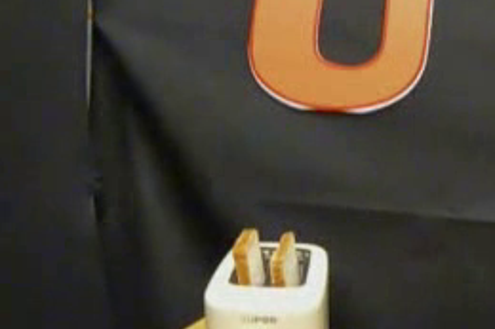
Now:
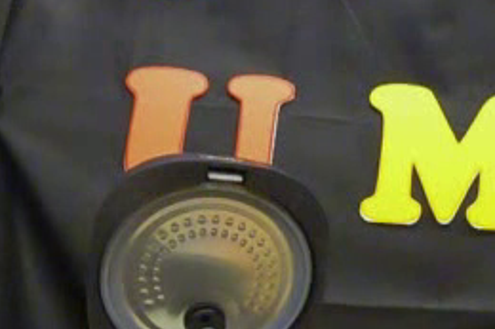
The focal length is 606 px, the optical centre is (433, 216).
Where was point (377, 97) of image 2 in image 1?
out of view
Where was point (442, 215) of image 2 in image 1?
out of view
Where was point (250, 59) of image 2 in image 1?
out of view
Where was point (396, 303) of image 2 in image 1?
out of view
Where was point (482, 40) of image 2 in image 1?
out of view
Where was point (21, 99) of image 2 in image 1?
out of view
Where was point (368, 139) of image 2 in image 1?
out of view
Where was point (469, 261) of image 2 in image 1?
out of view
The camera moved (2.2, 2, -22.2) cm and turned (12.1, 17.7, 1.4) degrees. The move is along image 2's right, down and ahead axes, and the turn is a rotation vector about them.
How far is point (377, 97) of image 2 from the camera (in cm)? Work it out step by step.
Match in image 1: out of view, so can't triangulate
Depth by eye ≈ 114.5 cm
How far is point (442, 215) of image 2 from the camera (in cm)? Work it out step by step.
Match in image 1: out of view, so can't triangulate
Depth by eye ≈ 115.6 cm
